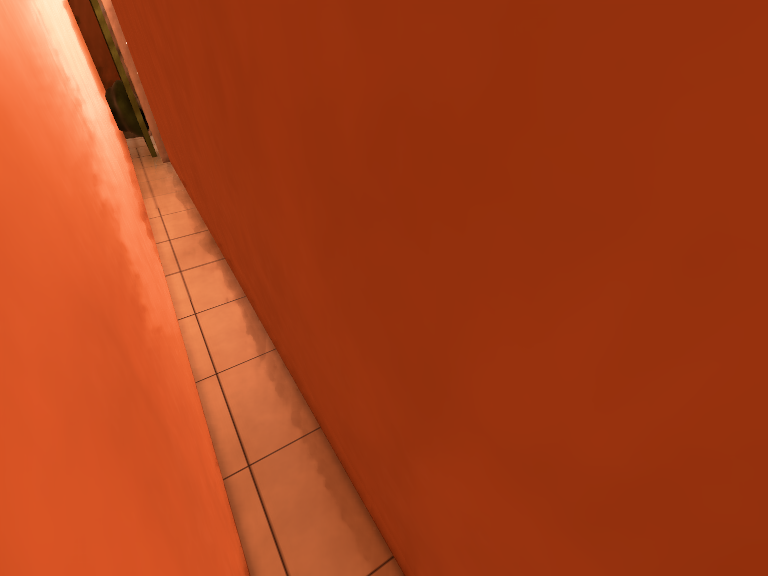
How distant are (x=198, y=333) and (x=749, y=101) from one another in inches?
88.91

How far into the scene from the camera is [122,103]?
14.359 ft

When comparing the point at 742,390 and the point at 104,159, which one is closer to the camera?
the point at 742,390

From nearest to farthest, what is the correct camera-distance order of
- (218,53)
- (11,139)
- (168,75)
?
(11,139)
(218,53)
(168,75)

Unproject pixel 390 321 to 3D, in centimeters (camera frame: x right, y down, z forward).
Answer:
(1.0, 5.2, 58.2)

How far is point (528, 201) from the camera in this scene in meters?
0.285

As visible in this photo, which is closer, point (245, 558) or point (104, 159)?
point (245, 558)

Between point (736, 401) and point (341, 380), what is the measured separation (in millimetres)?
850

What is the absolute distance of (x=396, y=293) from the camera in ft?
1.740

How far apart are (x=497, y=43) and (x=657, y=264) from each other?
18.1 centimetres

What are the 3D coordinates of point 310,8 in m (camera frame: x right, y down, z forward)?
(-0.091, -0.344, 0.463)

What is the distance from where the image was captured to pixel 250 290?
2.043 metres

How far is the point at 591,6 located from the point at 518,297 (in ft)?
0.668

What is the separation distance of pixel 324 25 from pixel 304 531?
54.77 inches

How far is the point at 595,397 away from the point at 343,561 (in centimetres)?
120.6

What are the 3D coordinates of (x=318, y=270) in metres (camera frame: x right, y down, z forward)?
(-0.143, -0.038, 0.818)

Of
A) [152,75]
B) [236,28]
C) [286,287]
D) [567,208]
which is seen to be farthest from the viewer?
[152,75]

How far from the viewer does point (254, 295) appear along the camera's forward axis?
1.966 metres

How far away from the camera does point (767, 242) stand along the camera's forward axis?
17.7 centimetres

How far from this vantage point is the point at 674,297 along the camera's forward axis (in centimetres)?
22.0

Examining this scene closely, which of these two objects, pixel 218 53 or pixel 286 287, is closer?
pixel 218 53

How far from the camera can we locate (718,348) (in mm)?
209

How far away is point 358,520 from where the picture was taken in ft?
4.165
